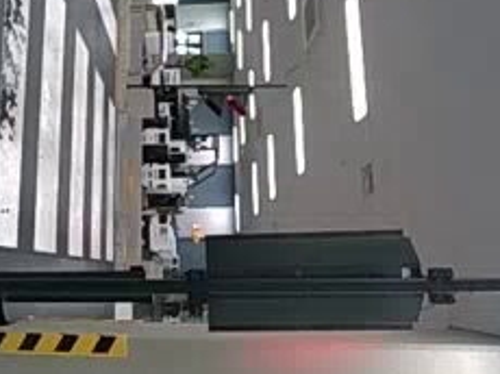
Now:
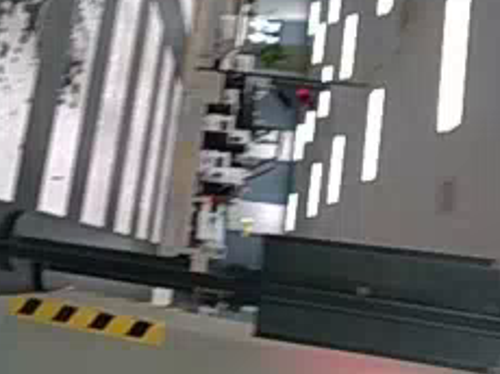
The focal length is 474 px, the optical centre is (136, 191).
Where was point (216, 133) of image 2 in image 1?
[154, 146]
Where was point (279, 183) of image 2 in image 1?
[222, 187]
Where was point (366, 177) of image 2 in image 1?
[299, 170]
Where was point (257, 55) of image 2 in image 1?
[183, 67]
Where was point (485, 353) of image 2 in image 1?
[406, 312]
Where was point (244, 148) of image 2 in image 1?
[185, 157]
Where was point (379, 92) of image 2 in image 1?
[297, 91]
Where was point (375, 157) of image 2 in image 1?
[302, 151]
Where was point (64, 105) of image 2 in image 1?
[3, 139]
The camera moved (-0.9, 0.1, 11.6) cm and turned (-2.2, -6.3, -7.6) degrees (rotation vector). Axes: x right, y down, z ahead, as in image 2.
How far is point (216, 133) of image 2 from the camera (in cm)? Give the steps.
In image 1: (154, 146)
Lens distortion: small
Without the rotation = (154, 146) rotated by (2.2, 6.3, 7.6) degrees = (214, 133)
Parallax in x = 214 − 216 = -2 px, too small to triangulate
Depth by eye ≈ 746.4 cm
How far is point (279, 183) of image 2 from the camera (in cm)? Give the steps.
In image 1: (222, 187)
Lens distortion: small
Without the rotation = (222, 187) rotated by (2.2, 6.3, 7.6) degrees = (278, 184)
Parallax in x = 278 − 279 = -1 px, too small to triangulate
Depth by eye ≈ 719.9 cm
